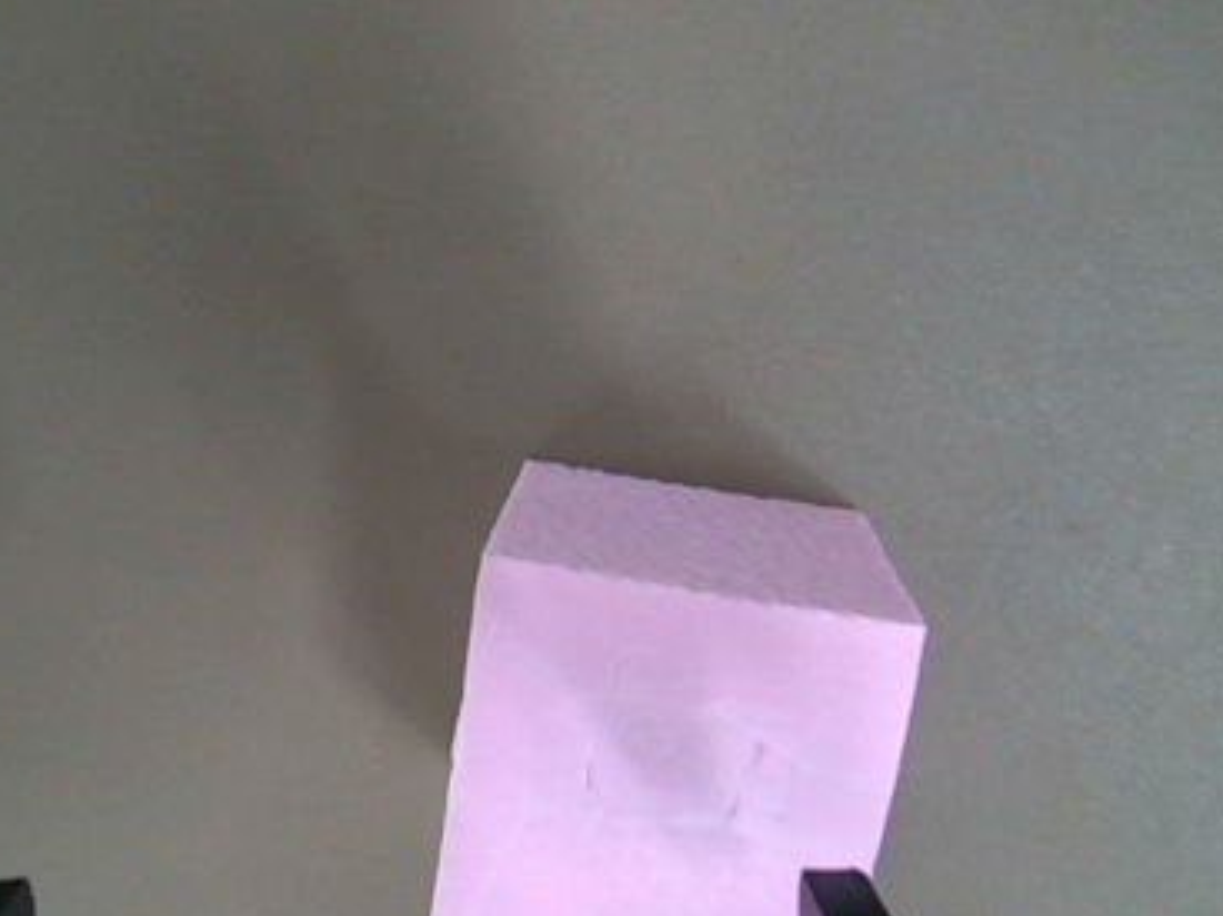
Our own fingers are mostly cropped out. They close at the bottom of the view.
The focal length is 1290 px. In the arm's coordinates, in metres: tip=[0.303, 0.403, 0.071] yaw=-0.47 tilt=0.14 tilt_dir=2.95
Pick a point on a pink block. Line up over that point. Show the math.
Pink block: pixel (691, 657)
Spot straight below the gripper: (438, 847)
Offset right in the picture ≈ 0.034 m
Offset up in the picture ≈ 0.028 m
Picture right, in the arm's axes = (cos(yaw), sin(yaw)) = (cos(-0.47), sin(-0.47)) = (0.892, -0.453)
Picture up, in the arm's axes = (-sin(yaw), cos(yaw)) = (0.453, 0.892)
Move = offset right × picture right + offset up × picture up = 0.034 × (0.892, -0.453) + 0.028 × (0.453, 0.892) = (0.043, 0.010) m
Target = tip + move = (0.303, 0.403) + (0.043, 0.010) = (0.346, 0.413) m
Distance to move = √(0.043² + 0.010²) = 0.044 m
Lined up to begin with (within 0.02 m)? 0.044 ≥ 0.02, so no
